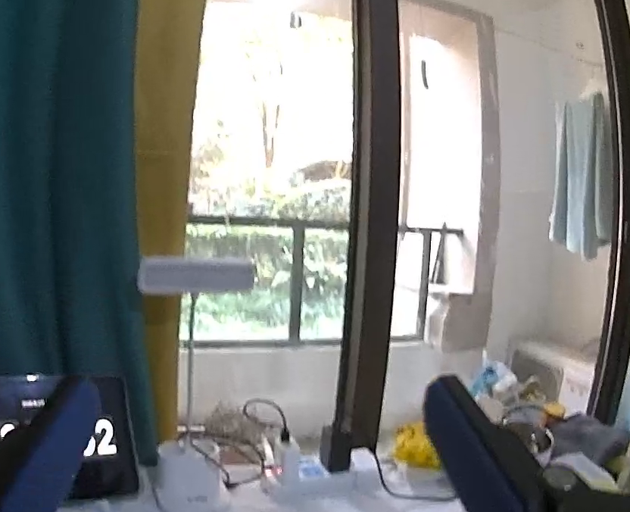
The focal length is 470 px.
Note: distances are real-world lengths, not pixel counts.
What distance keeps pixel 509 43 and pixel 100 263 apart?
3.440 feet

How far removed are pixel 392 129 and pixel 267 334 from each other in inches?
17.63

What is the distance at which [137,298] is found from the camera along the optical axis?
0.574 metres

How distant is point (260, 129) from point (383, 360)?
1.571 feet

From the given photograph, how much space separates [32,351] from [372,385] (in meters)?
0.588

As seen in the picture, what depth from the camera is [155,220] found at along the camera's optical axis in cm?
58.0

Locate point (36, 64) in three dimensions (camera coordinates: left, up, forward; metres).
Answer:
(0.359, 0.256, 0.493)

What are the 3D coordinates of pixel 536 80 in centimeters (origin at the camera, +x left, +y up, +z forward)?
(-59.2, 45.1, 105.8)

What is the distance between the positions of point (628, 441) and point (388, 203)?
23.70 inches

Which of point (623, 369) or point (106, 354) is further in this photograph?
point (623, 369)

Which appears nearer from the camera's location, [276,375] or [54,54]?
[54,54]

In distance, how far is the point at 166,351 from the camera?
24.19 inches

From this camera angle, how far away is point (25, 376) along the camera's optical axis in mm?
541

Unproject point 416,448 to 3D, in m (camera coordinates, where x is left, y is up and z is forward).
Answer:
(-0.166, -0.300, 0.679)

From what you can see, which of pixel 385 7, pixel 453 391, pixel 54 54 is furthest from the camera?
pixel 385 7

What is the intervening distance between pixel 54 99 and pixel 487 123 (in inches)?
35.59

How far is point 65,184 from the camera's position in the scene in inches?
21.12

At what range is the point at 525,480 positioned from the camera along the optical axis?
0.071m

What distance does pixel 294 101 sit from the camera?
32.79 inches

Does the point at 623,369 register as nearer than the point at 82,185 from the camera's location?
No

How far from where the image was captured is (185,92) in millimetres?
575

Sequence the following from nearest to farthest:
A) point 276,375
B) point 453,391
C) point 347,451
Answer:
point 453,391 < point 347,451 < point 276,375

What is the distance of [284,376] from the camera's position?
901 millimetres
